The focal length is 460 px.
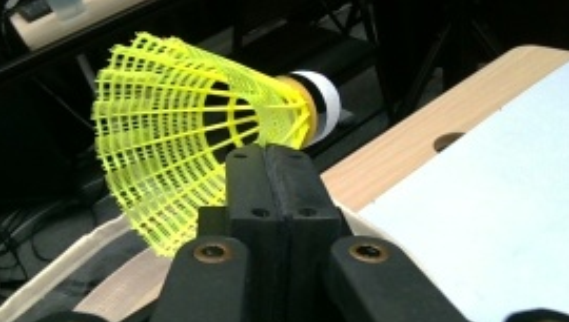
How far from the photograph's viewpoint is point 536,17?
1.338 meters

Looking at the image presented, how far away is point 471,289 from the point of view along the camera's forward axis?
1.256ft

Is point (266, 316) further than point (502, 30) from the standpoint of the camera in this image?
No

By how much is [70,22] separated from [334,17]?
0.774 metres

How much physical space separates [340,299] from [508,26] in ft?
5.083

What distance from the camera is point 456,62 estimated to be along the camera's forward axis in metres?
1.550

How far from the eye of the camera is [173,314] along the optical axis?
2.36 inches

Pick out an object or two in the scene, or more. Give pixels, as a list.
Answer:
- yellow shuttlecock (194,135)

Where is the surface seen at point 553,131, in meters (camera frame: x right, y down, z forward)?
(0.280, -0.030, 0.514)

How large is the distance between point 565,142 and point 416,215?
0.178 meters

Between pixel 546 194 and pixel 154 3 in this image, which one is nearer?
pixel 546 194

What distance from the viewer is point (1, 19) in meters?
1.365

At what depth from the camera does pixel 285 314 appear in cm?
8.8

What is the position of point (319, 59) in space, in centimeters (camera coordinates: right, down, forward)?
(9.0, -27.5, 128.0)

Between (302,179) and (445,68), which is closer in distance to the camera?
(302,179)

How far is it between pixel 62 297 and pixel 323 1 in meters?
1.154

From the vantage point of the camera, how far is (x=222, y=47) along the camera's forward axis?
1611 mm

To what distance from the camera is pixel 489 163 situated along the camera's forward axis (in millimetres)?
495
